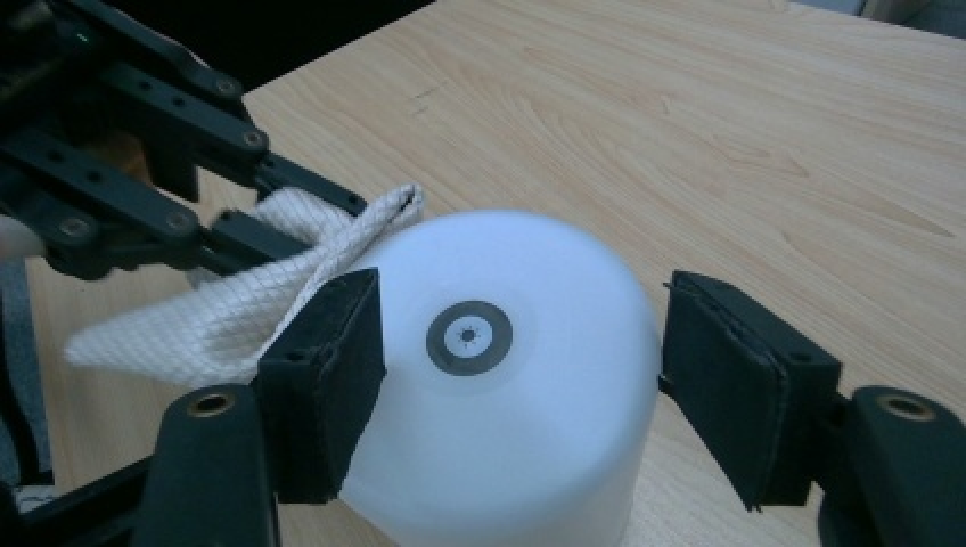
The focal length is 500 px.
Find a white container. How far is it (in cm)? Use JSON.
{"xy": [497, 456], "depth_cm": 7.9}
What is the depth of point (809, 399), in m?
0.065
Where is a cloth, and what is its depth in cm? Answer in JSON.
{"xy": [192, 340], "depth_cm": 12.3}
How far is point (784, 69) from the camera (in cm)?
35.1
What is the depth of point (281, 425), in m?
0.063
